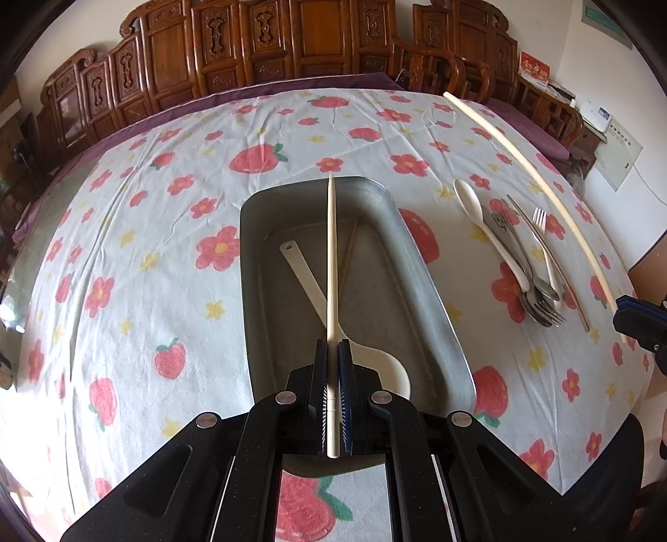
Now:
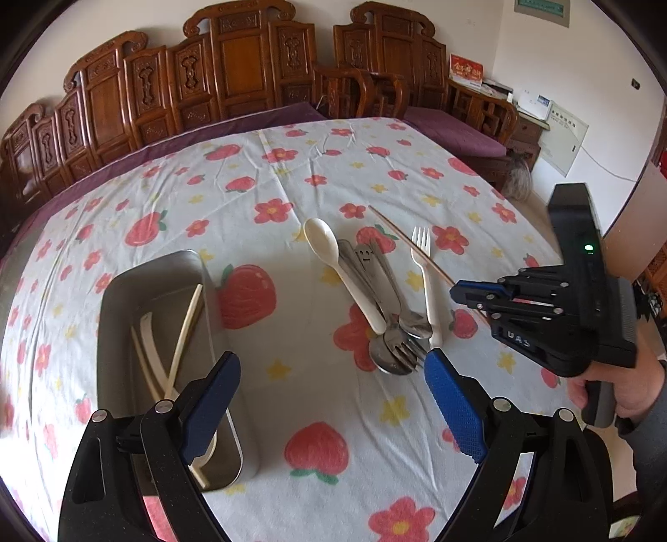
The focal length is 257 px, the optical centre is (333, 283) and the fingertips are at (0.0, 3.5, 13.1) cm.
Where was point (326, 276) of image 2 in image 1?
[476, 234]
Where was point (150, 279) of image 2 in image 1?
[297, 203]
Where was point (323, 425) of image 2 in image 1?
[491, 369]
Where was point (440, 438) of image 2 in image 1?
[561, 388]
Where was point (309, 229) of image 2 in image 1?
[457, 189]
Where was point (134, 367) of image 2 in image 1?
[267, 305]
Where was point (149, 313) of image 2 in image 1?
[292, 242]
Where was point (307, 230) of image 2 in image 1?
[456, 189]
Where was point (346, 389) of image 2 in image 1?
[505, 337]
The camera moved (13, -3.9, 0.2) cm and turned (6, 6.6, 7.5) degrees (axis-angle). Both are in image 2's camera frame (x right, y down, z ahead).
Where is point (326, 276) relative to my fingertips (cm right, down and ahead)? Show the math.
Match in image 1: (476, 234)
Lens distortion: too large to triangulate
Depth ≈ 27.2 cm
Right of the camera = (x - centre x) · depth / focal length = (326 - 333) · 27.2 / 257 = -0.7 cm
Down from the camera = (y - centre y) · depth / focal length = (276 - 283) · 27.2 / 257 = -0.7 cm
From the fingertips = (right, down, depth) - fingertips = (-0.7, -0.7, 27.2) - (0.0, 3.5, 13.1) = (-0.7, -4.2, 14.1) cm
Between the fingers? no
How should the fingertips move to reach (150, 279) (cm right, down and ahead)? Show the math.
Match in image 1: (297, 203)
Lens distortion: too large to triangulate
Depth ≈ 22.0 cm
Right of the camera ≈ -19.1 cm
Down from the camera ≈ -0.4 cm
From the fingertips = (right, down, depth) - fingertips = (-19.1, -0.4, 22.0) - (0.0, 3.5, 13.1) = (-19.1, -3.9, 8.9) cm
Between the fingers? no
